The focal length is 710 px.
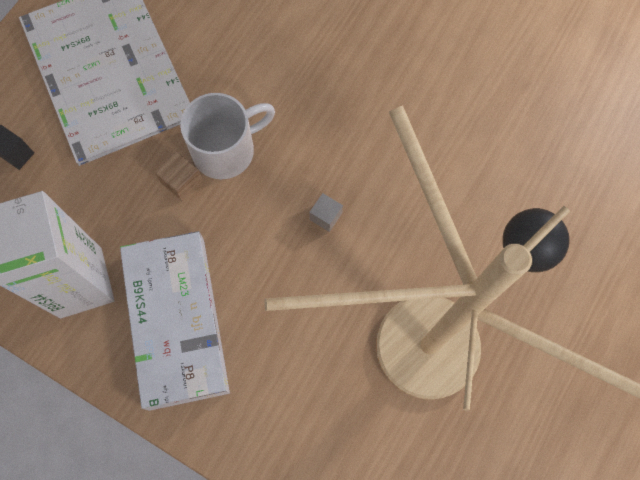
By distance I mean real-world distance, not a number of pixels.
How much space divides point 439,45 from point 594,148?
24.3 centimetres

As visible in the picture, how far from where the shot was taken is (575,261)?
0.86 metres

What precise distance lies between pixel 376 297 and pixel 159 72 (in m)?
0.55

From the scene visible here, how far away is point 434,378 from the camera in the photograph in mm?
801

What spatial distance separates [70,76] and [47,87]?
0.03 metres

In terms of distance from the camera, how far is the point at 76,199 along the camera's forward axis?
2.879ft

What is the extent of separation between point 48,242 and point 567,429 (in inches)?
23.27

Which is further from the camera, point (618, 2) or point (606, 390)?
point (618, 2)

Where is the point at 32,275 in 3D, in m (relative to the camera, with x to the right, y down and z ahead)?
(-0.275, 0.034, 0.676)

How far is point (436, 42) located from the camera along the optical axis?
3.105 feet

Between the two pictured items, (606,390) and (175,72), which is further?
(175,72)

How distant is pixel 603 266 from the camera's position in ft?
2.81

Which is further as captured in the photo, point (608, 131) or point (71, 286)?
point (608, 131)

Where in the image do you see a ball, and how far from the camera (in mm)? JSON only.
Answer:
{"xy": [547, 246], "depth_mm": 594}

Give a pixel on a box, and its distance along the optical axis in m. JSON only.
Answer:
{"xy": [50, 258], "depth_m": 0.653}

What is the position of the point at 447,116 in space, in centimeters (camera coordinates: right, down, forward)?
(16.5, -16.0, 91.4)

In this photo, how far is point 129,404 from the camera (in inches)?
31.67

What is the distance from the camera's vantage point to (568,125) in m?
0.91

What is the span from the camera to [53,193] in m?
0.88
